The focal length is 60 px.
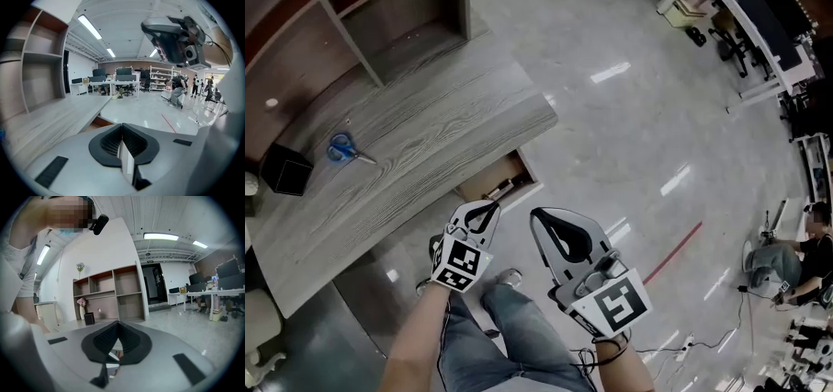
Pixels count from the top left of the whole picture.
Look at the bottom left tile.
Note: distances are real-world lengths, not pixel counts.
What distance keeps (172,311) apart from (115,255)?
3.114m

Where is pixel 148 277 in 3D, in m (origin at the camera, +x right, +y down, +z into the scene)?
(1.920, -1.079, 3.567)

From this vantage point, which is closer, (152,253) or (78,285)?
(78,285)

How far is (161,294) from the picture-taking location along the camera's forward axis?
3.062m

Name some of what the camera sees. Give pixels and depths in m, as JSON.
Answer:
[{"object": "shelf", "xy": [115, 292], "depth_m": 0.559}]

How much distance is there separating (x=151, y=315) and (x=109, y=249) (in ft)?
8.790

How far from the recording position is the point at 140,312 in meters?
0.631

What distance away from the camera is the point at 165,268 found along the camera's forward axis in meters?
2.834

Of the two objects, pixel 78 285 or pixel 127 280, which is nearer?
pixel 127 280

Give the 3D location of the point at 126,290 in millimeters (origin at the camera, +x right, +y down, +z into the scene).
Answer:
(84, -40, 671)

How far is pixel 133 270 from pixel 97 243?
2.828 feet

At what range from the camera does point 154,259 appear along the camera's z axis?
2.601 meters

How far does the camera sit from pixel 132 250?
0.683 m

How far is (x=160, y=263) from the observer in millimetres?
2908

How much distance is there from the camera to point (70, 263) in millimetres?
950

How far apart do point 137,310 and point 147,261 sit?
281.1 centimetres

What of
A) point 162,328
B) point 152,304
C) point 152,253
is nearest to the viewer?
point 162,328

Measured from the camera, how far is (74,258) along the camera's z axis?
36.51 inches
